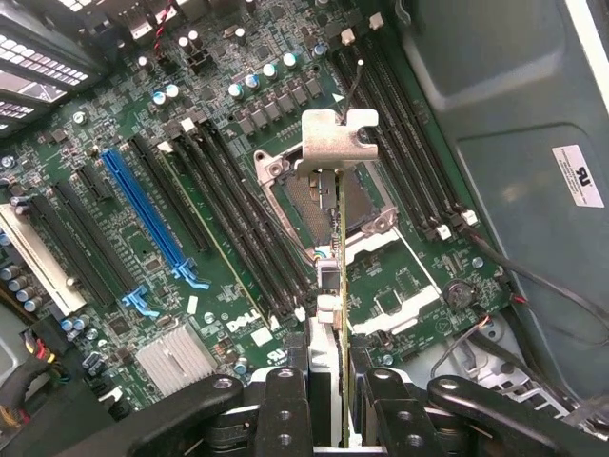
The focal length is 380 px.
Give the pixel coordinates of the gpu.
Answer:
(342, 276)

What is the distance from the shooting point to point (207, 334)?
0.922 ft

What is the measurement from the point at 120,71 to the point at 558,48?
24.6 centimetres

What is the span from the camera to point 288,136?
0.847ft

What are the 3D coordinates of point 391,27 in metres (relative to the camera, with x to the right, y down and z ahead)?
(0.059, -0.138, 0.249)

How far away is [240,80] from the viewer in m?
0.251

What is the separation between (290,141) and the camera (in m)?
0.259

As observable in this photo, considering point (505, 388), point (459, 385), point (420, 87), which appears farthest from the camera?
point (505, 388)

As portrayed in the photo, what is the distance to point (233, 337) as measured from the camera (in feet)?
0.927

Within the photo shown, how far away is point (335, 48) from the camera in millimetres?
238

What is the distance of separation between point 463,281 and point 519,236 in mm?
57

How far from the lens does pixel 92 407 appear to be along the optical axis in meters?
0.254

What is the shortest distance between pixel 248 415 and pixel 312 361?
31mm

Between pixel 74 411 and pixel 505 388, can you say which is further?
pixel 505 388

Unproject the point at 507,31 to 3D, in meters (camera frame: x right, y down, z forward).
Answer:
(0.089, -0.088, 0.162)

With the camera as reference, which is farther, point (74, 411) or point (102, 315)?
point (102, 315)

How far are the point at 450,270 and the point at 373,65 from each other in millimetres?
158

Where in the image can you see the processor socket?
[308,196]

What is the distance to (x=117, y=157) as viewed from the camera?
0.828 feet
